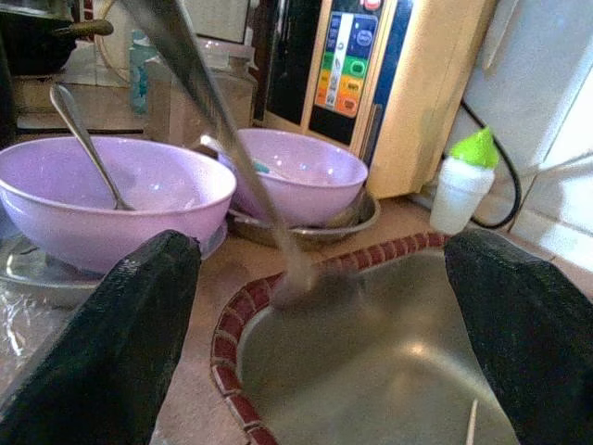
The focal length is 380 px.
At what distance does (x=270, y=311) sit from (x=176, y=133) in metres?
0.269

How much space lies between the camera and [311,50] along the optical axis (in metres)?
0.441

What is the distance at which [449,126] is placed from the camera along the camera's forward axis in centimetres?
46.6

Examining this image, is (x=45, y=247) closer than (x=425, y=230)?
Yes

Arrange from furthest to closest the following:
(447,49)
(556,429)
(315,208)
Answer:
(447,49) > (315,208) > (556,429)

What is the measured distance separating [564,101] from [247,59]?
0.358m

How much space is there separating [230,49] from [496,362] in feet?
1.405

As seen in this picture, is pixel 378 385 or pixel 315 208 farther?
pixel 378 385

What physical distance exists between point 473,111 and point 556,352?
47.3 centimetres

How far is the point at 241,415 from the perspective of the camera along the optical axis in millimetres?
177

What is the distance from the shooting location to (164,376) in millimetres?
77

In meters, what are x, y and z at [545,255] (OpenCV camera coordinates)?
(0.279, 0.042, 0.413)

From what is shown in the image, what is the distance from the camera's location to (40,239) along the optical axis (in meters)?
0.198

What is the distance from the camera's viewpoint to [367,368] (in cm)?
39.8

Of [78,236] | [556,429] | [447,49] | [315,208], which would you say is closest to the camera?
[556,429]

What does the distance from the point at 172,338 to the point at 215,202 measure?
15.4 centimetres

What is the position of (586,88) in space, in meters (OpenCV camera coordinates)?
(0.301, -0.134, 0.382)

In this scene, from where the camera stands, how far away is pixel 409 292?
0.400m

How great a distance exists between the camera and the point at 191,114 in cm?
42.9

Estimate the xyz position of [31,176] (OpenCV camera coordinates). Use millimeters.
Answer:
(-177, -28, 245)

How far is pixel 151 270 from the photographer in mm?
74

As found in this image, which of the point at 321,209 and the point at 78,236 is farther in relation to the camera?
the point at 321,209

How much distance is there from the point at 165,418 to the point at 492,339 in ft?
0.490
